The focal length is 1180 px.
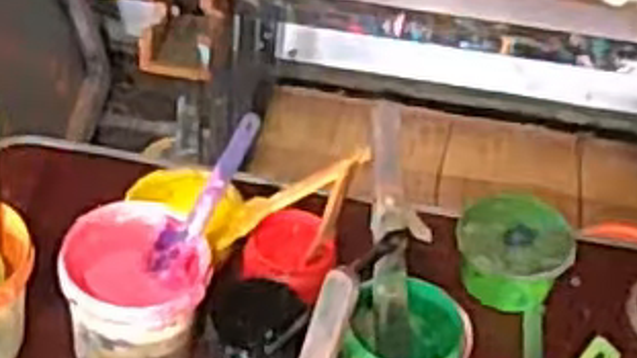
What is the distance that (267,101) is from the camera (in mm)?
2224

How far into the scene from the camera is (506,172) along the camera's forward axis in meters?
2.081

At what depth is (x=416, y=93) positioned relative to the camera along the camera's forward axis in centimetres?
230.4

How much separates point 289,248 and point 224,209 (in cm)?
9.0

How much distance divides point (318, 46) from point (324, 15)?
0.887 m

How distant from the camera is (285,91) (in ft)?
7.687

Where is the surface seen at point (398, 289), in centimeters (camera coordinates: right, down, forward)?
(6.6, 9.1, 97.4)

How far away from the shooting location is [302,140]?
220.9 cm

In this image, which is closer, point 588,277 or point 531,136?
point 588,277

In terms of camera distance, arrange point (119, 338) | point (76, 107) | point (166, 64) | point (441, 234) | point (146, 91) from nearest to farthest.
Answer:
point (119, 338)
point (441, 234)
point (166, 64)
point (76, 107)
point (146, 91)

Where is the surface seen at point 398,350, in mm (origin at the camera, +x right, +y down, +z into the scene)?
(66, 143, 980)

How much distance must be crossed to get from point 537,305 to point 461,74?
3.701 feet

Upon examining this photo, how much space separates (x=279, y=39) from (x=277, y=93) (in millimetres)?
119

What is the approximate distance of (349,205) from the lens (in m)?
1.042

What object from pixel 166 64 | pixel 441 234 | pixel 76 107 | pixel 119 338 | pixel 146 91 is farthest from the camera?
pixel 146 91

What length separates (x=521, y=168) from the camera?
207.1cm

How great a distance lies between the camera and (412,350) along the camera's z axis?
3.289ft

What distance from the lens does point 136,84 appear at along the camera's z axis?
88.73 inches

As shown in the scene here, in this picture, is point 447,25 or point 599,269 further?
point 447,25

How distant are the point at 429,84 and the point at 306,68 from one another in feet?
0.790

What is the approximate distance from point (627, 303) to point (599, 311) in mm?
37

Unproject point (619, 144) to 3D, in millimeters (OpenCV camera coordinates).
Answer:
(526, -61, 2053)

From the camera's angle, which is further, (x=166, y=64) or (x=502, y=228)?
(x=166, y=64)
